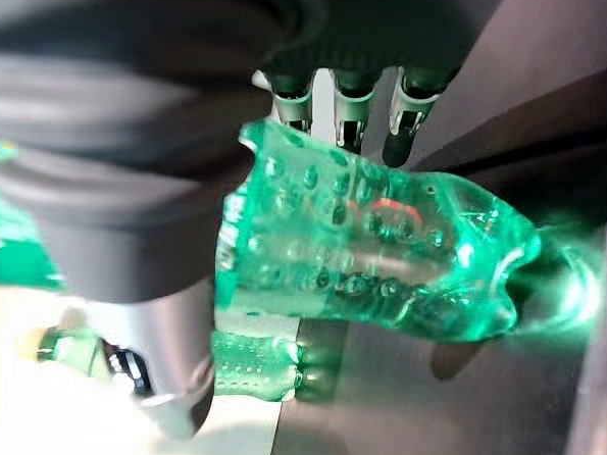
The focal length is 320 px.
| more remote of point 359,418 and point 557,0 | Point 359,418 |
| point 181,119 → point 557,0 length | 16 cm |
| Euclidean point 530,180–point 359,418 | 17 cm |
| camera range to point 492,371 | 12 cm |
| camera-to-point 530,180 distance | 12 cm |
| point 367,80 depth value | 12 cm |
| point 545,82 observed depth | 13 cm |
| true distance point 367,80 to point 545,82 | 7 cm |
